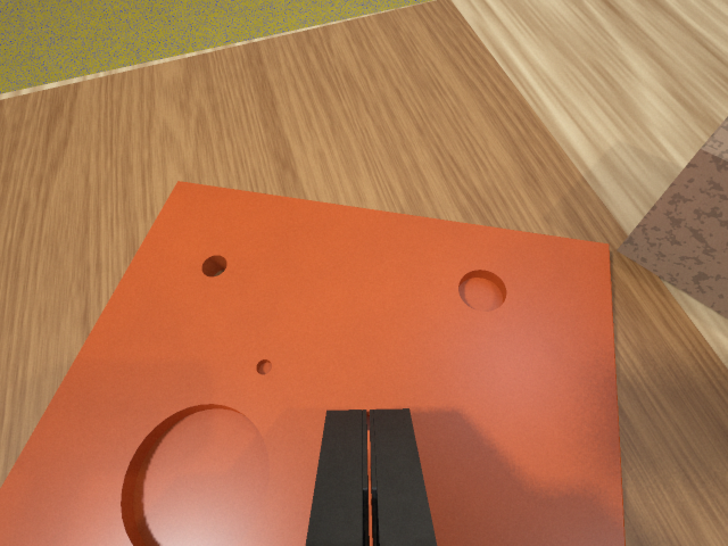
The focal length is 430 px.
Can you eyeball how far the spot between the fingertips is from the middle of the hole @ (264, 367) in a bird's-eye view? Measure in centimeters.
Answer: 5.3
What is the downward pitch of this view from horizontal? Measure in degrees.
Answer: 60
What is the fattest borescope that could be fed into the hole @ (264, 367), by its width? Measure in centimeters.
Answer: 0.6
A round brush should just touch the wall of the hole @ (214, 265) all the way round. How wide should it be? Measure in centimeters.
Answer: 1.1
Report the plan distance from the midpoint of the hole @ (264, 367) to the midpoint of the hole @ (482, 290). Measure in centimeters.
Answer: 9.2
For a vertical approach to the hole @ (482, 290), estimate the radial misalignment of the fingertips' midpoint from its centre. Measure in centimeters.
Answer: 7.8
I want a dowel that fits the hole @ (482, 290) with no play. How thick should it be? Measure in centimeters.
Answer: 1.9
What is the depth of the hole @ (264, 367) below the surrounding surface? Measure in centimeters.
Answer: 0.4
